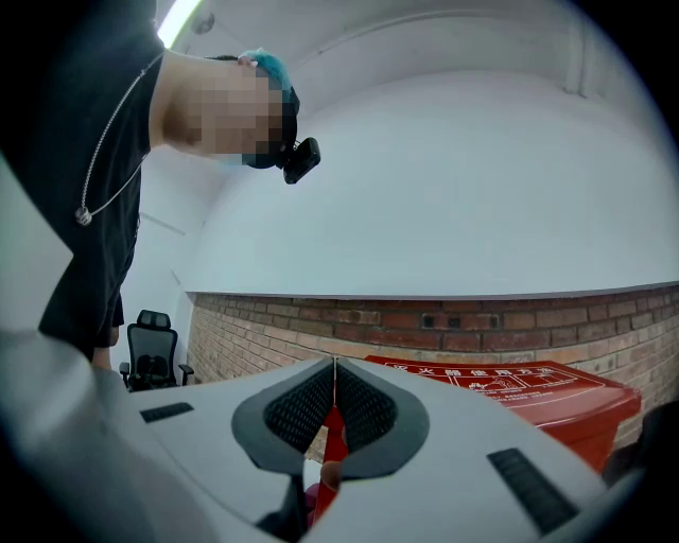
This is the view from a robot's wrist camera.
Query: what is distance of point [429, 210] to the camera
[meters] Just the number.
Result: 0.392
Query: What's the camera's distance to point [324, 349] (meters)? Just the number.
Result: 0.568
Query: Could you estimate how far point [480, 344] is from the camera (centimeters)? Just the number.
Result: 34.4
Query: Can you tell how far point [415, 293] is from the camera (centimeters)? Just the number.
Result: 35.4
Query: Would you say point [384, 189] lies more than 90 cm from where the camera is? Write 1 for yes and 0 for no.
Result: 0
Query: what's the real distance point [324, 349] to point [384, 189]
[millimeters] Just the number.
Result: 607
